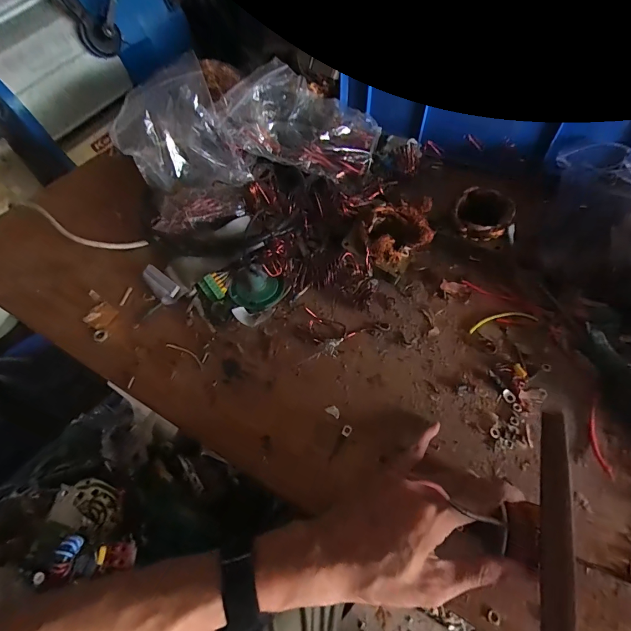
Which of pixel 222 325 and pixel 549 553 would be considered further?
pixel 222 325

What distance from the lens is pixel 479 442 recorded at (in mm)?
343

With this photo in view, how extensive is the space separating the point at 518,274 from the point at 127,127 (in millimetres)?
524

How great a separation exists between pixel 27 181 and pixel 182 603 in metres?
0.910

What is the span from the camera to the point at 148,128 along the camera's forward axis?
17.86 inches

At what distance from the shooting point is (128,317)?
16.88 inches

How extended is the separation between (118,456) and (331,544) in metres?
0.488

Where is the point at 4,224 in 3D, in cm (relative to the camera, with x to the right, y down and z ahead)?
(-42.2, -12.3, 49.8)

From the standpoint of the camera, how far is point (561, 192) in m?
0.503

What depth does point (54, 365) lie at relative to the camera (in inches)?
37.83

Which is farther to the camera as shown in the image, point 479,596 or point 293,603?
point 479,596

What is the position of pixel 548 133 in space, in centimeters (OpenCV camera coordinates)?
(32.2, -25.1, 50.7)

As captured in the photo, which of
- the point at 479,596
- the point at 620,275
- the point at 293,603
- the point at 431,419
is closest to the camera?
the point at 293,603

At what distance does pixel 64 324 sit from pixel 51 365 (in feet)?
2.148

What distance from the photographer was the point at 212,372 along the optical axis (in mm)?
392

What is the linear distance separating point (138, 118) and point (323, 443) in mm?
454

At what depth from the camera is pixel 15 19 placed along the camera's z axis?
671 mm

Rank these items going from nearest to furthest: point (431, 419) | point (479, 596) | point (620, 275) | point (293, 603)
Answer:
point (293, 603)
point (479, 596)
point (431, 419)
point (620, 275)

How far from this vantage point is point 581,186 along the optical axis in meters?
0.481

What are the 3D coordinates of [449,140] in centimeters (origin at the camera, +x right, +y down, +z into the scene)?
(20.7, -27.1, 56.6)

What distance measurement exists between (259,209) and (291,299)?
127 millimetres

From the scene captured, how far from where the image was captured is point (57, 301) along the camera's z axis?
47.8 centimetres
